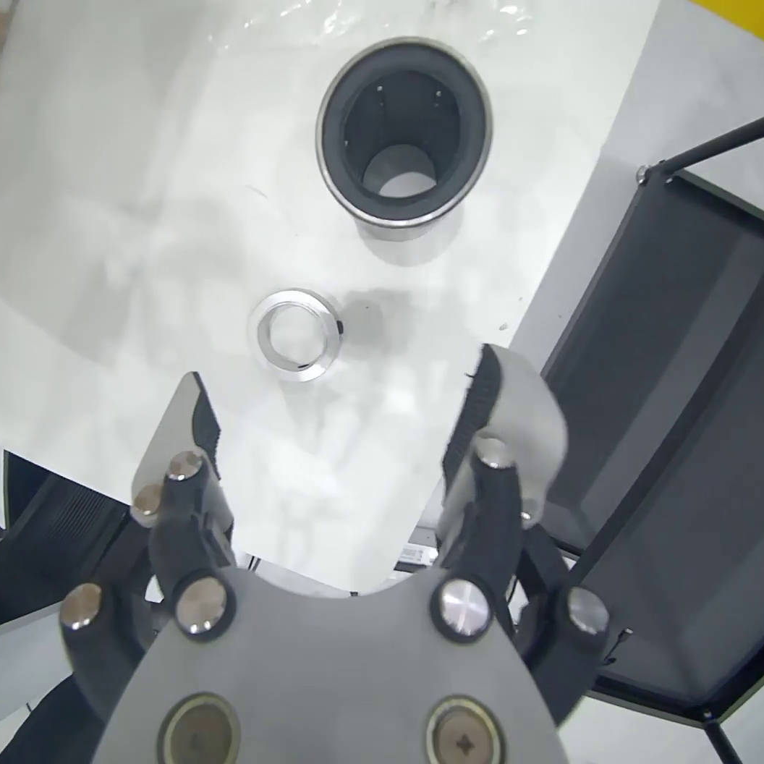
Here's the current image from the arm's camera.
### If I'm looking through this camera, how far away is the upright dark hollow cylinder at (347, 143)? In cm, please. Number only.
10.6

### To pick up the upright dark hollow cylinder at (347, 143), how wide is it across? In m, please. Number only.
0.049

